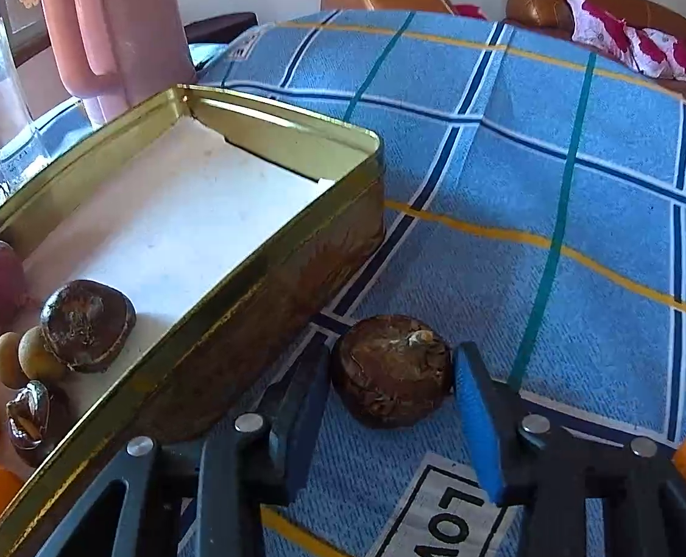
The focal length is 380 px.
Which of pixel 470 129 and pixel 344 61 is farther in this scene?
pixel 344 61

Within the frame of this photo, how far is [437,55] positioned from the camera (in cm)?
23.7

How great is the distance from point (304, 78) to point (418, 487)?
29.0 centimetres

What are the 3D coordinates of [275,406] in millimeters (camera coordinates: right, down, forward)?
(-17, 32, 88)

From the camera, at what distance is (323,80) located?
10.35 inches

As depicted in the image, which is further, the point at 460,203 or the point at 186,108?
the point at 186,108

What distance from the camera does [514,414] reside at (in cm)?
7.7

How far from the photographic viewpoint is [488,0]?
1797mm

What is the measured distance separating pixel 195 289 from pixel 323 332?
6.5 cm

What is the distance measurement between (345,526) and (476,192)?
0.559 ft

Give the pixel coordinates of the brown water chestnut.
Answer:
[392, 369]

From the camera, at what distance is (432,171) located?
207mm

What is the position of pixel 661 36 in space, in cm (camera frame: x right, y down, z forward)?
(210.5, -163.7, 141.1)

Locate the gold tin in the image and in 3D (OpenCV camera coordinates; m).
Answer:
(287,257), at (-0.019, -0.007, 0.124)

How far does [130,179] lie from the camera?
22.7 cm

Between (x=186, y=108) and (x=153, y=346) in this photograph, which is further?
(x=186, y=108)

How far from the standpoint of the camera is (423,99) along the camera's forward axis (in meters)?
0.23

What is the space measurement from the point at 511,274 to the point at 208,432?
0.14 m

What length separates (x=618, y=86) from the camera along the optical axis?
177 mm
